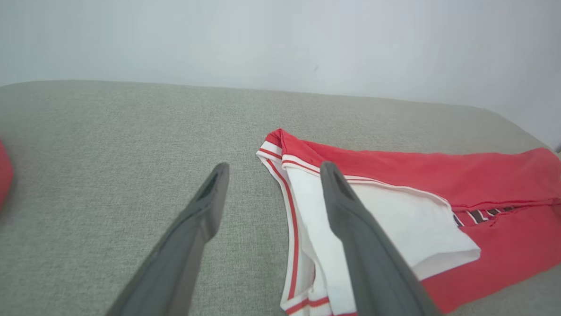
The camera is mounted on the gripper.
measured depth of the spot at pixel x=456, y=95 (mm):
685
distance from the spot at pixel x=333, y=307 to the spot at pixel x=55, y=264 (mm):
197
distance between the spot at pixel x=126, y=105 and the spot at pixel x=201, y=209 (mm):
305
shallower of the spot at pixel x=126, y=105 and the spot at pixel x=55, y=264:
spot at pixel x=55, y=264
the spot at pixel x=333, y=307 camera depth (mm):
144
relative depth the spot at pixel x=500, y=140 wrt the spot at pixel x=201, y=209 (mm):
336
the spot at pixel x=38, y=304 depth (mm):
132
